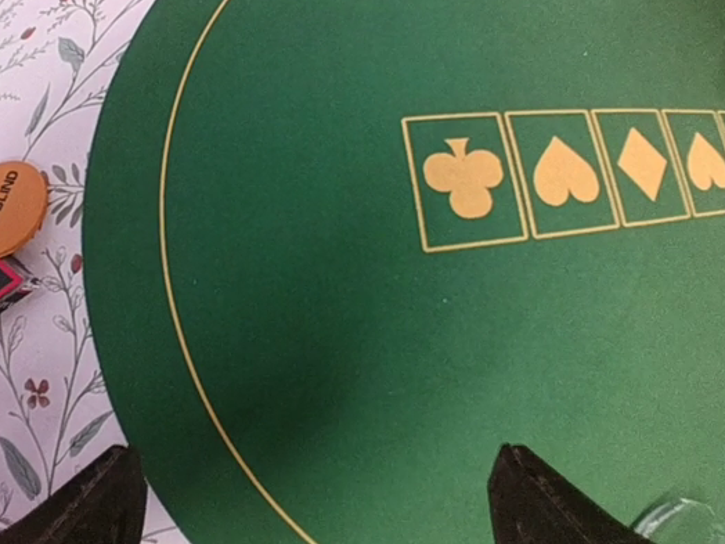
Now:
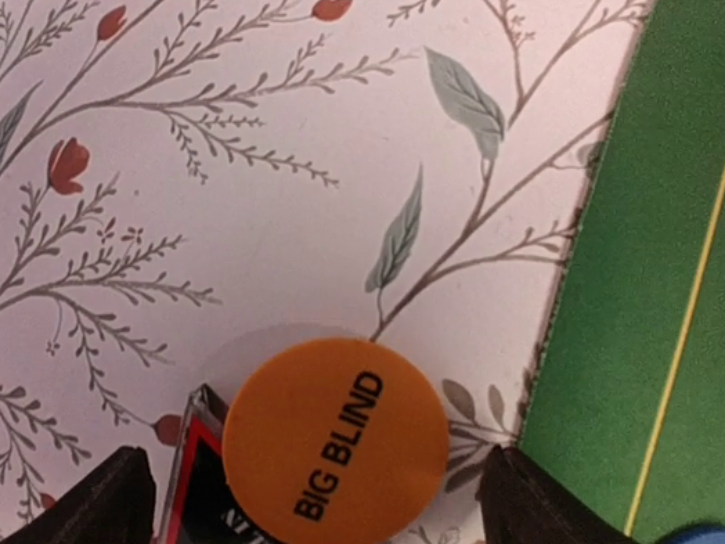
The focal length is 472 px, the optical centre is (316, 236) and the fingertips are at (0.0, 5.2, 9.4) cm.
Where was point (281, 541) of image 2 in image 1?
out of view
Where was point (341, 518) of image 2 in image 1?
out of view
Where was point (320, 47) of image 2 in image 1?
[21, 50]
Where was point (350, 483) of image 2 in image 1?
[1, 218]
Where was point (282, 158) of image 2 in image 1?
[2, 95]
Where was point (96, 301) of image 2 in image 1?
out of view
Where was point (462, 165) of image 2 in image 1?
[65, 77]
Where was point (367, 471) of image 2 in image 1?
[8, 211]
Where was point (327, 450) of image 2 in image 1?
out of view
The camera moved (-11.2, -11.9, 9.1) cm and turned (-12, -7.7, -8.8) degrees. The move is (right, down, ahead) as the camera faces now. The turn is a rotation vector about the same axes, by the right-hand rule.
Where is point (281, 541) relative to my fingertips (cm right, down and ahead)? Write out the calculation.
Match in image 1: out of view, so can't triangulate
Depth ≈ 9.3 cm
Right of the camera ≈ -0.8 cm
Down from the camera ≈ 7.0 cm
From the fingertips = (right, down, depth) - fingertips = (-0.8, 7.0, 9.3) - (0.0, 5.2, 9.4) = (-0.8, 1.8, -0.1) cm
Between the fingers? maybe
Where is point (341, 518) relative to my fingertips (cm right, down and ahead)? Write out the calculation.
Match in image 1: out of view, so can't triangulate
Depth ≈ 8.8 cm
Right of the camera ≈ 0.5 cm
Down from the camera ≈ 6.0 cm
From the fingertips = (right, down, depth) - fingertips = (0.5, 6.0, 8.8) - (0.0, 5.2, 9.4) = (0.5, 0.8, -0.6) cm
Between the fingers? yes
